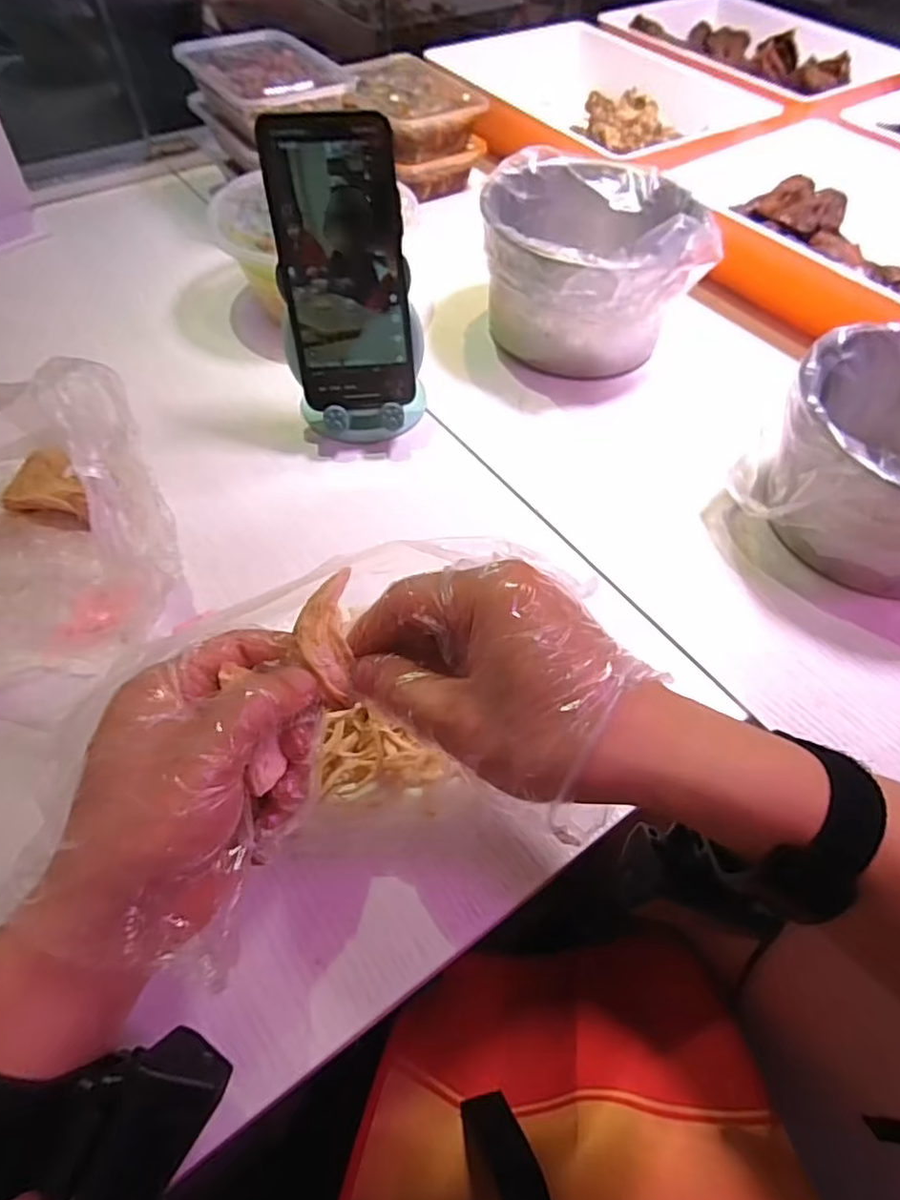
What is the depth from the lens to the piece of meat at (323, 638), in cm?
26.2
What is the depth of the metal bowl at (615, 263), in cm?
52.2
